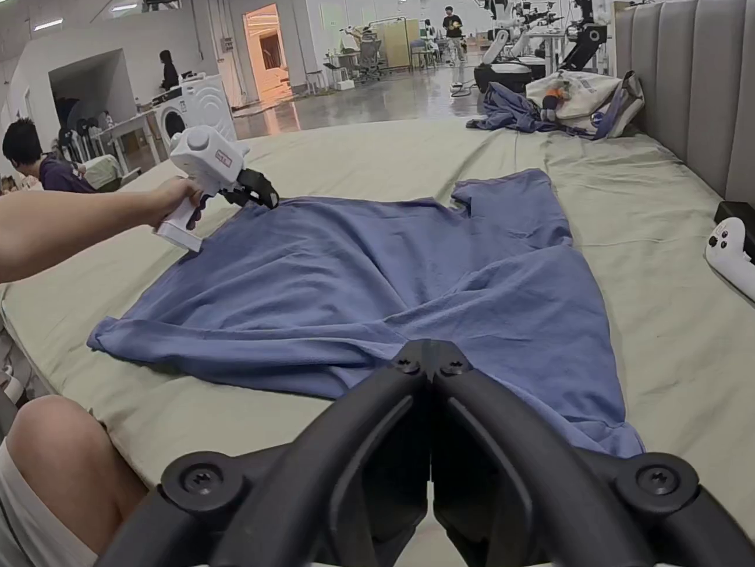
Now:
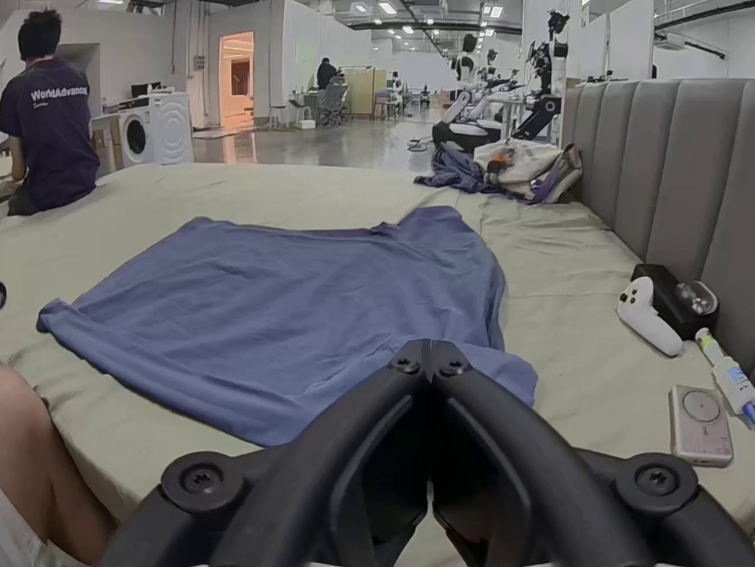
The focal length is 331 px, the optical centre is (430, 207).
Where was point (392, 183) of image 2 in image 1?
[443, 131]
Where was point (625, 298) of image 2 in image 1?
[715, 242]
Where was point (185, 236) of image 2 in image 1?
[235, 222]
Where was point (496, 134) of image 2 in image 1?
[540, 70]
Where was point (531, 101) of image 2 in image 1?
[573, 32]
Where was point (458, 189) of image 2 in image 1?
[515, 129]
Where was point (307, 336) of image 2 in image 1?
[373, 314]
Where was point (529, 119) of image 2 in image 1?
[573, 51]
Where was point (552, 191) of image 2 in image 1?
[616, 124]
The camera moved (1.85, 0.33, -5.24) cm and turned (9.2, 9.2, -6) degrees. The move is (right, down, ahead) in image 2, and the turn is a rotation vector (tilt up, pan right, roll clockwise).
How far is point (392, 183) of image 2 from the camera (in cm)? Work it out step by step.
In image 1: (443, 131)
Lens distortion: small
With the camera's turn undone = (443, 131) rotated by (-9.2, -9.2, 6) degrees = (395, 184)
Shift in x = 395 − 392 = 3 px, too small to triangulate
Depth by eye ≈ 102.1 cm
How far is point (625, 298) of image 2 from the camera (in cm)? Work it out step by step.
In image 1: (715, 242)
Lens distortion: too large to triangulate
Depth by eye ≈ 40.0 cm
